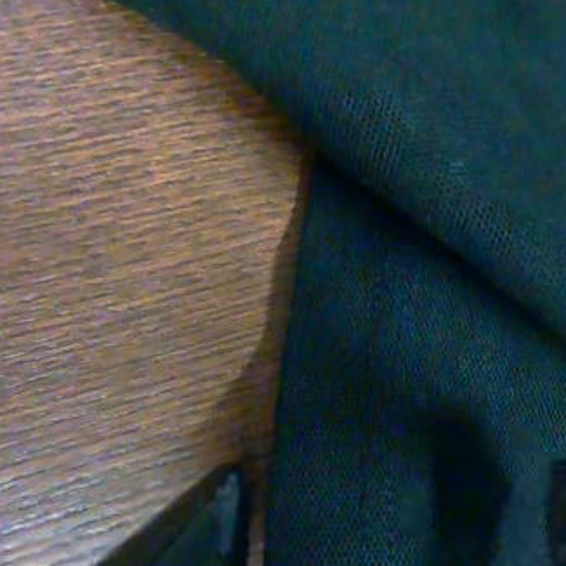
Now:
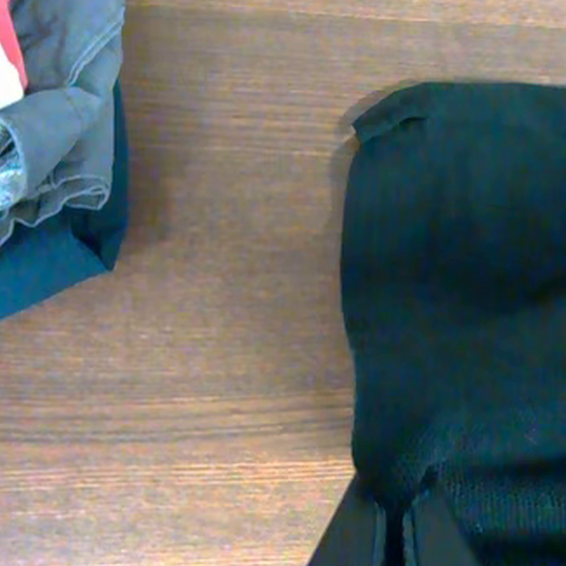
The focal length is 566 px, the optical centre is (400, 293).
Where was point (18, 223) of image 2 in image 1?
out of view
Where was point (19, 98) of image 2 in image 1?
out of view
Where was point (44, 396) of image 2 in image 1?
out of view
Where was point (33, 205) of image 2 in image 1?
out of view
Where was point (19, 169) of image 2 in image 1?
out of view
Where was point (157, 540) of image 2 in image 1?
out of view
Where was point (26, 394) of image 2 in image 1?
out of view
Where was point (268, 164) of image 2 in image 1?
out of view
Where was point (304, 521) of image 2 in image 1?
out of view
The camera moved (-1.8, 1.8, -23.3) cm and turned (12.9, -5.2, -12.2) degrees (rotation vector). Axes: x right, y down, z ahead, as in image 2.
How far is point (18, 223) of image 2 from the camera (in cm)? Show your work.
Same point in image 1: out of view, so can't triangulate
Depth by eye ≈ 26.7 cm
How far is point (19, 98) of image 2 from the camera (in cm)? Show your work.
Same point in image 1: out of view, so can't triangulate
Depth by eye ≈ 24.3 cm
